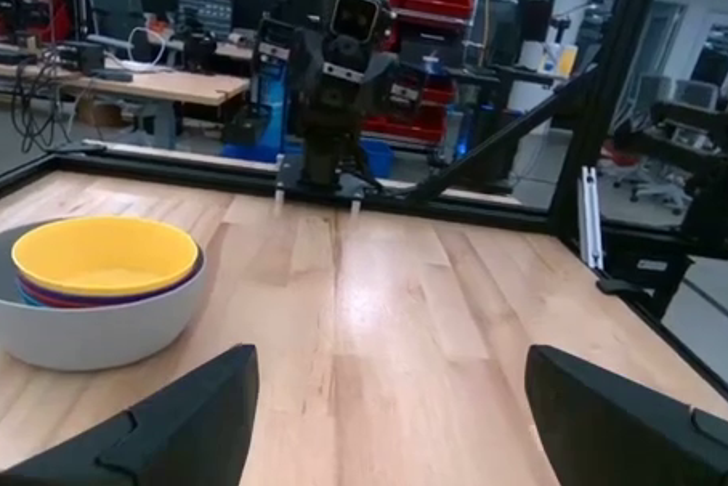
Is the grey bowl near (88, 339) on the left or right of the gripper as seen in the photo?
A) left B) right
A
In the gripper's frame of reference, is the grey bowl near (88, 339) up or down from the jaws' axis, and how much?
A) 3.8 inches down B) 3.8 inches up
A
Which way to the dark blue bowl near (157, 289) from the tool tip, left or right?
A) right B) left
B
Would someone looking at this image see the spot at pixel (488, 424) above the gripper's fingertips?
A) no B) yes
A
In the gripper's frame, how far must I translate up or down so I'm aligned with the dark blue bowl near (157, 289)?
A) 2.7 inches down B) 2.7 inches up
A
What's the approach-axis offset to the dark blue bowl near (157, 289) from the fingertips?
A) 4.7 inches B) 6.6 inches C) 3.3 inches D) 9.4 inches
D
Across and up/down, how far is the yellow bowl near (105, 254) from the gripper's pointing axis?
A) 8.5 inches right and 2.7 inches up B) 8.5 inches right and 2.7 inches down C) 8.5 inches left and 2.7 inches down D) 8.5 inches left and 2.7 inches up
C
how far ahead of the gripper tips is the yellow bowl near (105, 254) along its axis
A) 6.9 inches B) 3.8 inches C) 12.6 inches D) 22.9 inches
C
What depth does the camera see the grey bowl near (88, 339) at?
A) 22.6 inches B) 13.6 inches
B
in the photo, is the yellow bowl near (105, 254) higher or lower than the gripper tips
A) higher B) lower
A
